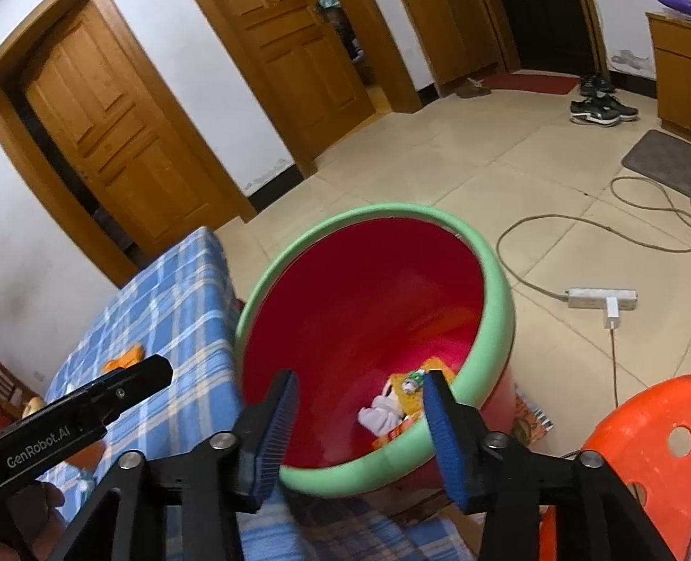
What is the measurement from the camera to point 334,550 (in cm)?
16.5

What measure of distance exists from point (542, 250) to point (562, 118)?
1002 mm

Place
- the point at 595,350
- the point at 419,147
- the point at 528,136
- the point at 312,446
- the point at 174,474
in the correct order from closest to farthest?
the point at 174,474 → the point at 312,446 → the point at 595,350 → the point at 528,136 → the point at 419,147

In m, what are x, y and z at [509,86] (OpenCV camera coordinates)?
(1.108, -1.364, 1.765)

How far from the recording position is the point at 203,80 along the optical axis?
4.592 feet

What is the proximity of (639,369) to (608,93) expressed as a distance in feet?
5.497

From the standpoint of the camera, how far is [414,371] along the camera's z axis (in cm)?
42.4

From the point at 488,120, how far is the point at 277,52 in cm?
137.5

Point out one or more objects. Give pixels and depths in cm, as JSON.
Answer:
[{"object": "white crumpled tissue", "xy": [379, 416], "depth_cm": 39.6}]

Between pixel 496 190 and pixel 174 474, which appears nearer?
pixel 174 474

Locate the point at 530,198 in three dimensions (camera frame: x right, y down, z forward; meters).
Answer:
(0.638, -0.291, 0.987)

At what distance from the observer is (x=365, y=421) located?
0.396 meters

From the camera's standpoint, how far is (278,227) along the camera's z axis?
1.666 metres

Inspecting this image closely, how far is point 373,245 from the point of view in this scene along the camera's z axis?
12.70 inches

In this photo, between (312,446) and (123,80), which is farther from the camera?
(123,80)

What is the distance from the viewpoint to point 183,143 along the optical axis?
168.3cm

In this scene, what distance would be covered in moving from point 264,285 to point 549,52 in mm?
2681

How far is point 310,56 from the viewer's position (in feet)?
6.172
